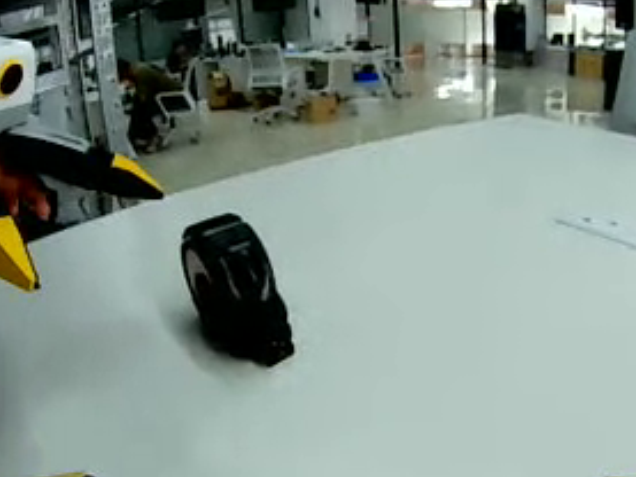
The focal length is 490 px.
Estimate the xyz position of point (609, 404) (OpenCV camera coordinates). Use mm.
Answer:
(177, 102, 246)

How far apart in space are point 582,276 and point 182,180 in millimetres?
3170

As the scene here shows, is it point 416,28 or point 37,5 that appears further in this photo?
point 416,28

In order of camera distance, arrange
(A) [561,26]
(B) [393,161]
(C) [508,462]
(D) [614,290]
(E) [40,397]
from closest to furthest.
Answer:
1. (C) [508,462]
2. (E) [40,397]
3. (D) [614,290]
4. (B) [393,161]
5. (A) [561,26]

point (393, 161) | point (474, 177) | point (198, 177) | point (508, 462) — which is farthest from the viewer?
point (198, 177)

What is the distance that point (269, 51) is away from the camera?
4877mm

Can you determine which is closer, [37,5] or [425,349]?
[425,349]

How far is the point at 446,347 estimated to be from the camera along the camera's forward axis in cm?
32.0

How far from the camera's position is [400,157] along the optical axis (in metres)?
0.775

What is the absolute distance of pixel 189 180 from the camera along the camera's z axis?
10.753ft

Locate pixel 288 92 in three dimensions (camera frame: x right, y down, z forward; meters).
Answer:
(-0.317, -1.500, 4.853)

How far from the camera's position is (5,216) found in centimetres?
26.7

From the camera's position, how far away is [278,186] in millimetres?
671

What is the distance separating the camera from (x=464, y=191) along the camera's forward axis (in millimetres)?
601

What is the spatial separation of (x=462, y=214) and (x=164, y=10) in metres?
5.657

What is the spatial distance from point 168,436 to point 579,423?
0.793ft

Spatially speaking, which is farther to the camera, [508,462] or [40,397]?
[40,397]

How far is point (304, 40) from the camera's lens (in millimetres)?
5371

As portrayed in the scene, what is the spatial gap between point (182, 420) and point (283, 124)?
432.5 cm

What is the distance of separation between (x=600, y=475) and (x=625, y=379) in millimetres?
88

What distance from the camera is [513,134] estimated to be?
0.908 metres

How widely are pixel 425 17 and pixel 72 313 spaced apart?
5.615 m

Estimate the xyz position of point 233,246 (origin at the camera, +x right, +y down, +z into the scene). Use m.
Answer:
(-0.056, 0.005, 0.320)
